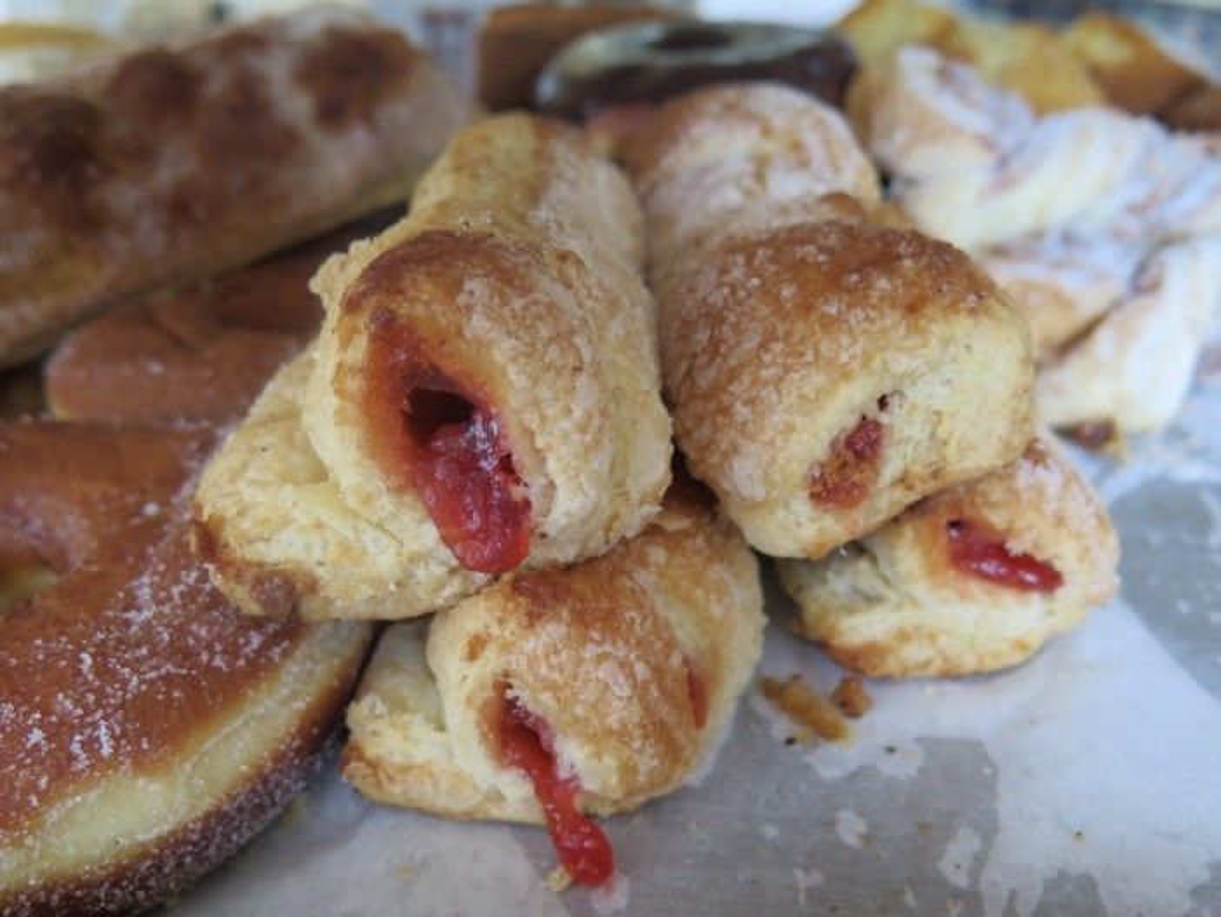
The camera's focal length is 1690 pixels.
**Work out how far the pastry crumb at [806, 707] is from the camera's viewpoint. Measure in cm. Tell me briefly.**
Close to 29.8 cm.

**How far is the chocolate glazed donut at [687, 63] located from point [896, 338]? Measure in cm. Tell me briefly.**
About 18.0 cm, straight-line.

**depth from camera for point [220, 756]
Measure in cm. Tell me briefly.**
Roughly 26.6 cm from the viewpoint.

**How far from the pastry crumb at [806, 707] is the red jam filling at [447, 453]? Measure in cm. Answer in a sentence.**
That's roughly 9.0 cm.

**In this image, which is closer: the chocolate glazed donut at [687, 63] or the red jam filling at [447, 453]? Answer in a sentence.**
The red jam filling is nearer the lens.

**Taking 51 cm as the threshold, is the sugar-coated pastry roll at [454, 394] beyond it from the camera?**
no

